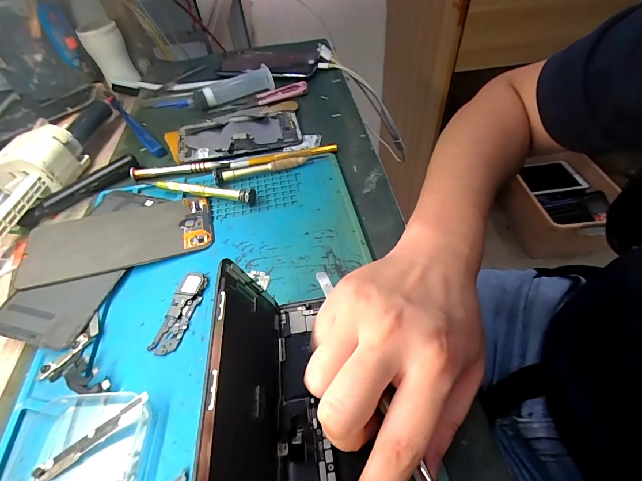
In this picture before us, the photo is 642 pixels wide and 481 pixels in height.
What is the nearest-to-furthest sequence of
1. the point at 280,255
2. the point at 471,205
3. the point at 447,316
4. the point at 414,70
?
the point at 447,316 < the point at 471,205 < the point at 280,255 < the point at 414,70

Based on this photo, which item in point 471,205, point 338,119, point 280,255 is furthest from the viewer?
point 338,119

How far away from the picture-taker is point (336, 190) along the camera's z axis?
1.007 feet

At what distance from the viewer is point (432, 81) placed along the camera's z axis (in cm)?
89.4

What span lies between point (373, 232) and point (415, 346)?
137 mm

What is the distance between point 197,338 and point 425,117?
3.295ft

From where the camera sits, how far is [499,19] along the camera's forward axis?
2.080 ft

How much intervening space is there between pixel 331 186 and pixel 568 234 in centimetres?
104.5

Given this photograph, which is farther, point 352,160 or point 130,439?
point 352,160

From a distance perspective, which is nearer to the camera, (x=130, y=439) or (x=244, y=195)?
(x=130, y=439)

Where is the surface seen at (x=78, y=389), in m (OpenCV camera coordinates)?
(-0.154, 0.095, 0.205)

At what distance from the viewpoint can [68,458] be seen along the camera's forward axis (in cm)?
17.9

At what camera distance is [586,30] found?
67.3 cm

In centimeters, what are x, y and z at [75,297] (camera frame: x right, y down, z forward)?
(-18.7, 4.4, 24.6)

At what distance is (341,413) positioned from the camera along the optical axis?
0.139m

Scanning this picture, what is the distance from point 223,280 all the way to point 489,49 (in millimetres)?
770

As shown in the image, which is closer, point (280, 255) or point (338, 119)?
point (280, 255)

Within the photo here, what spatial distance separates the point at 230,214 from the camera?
0.302 m

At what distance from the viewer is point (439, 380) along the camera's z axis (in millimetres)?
146

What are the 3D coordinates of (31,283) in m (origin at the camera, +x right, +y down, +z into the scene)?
(-0.223, 0.033, 0.249)

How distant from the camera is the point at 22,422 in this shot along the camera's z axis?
0.650 ft

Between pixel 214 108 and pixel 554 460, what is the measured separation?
0.553 metres

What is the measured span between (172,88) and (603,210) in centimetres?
126.6
